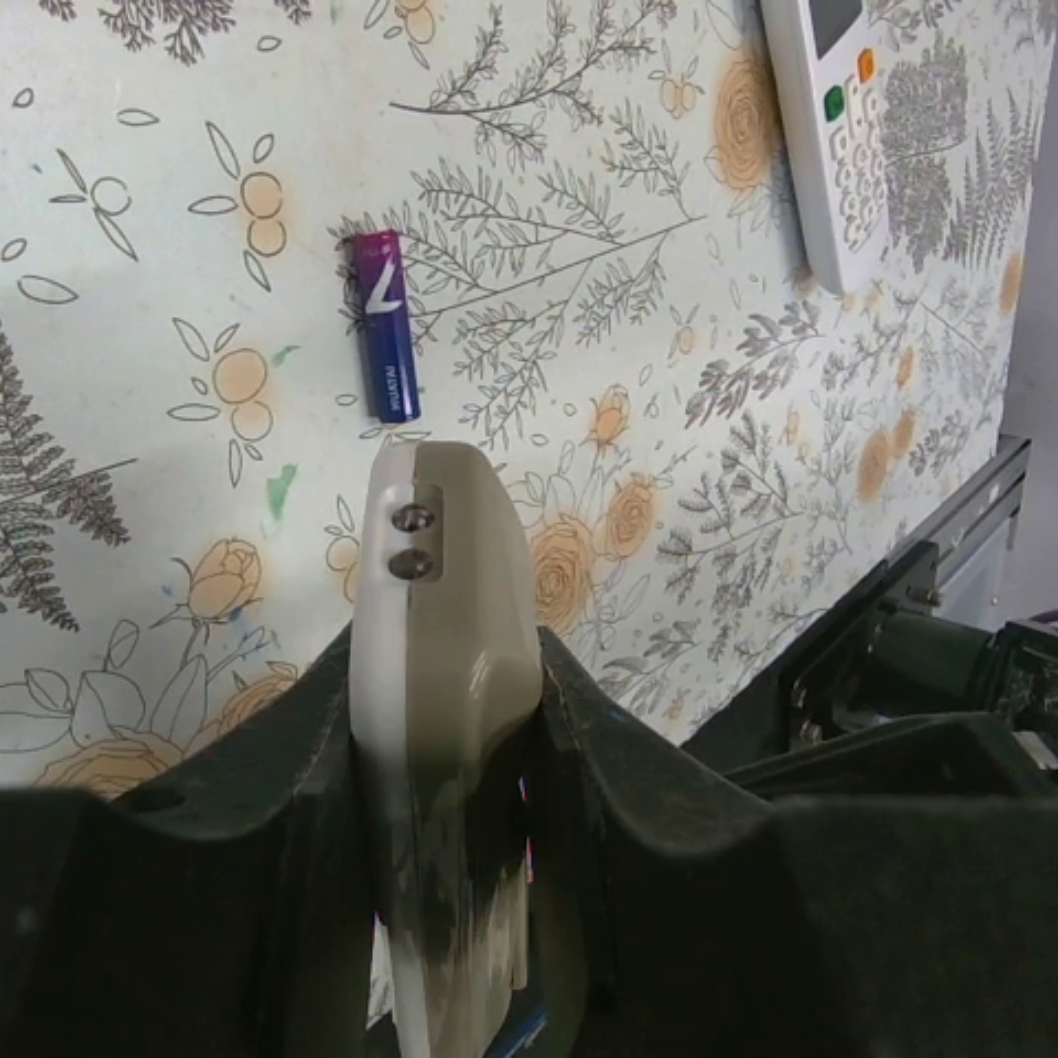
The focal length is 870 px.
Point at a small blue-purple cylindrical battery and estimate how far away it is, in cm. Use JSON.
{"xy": [378, 252], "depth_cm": 18.8}
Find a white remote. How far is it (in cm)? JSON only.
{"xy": [818, 38], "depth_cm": 27.6}
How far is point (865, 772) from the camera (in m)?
0.172
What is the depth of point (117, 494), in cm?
16.7
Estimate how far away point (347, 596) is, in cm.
21.4
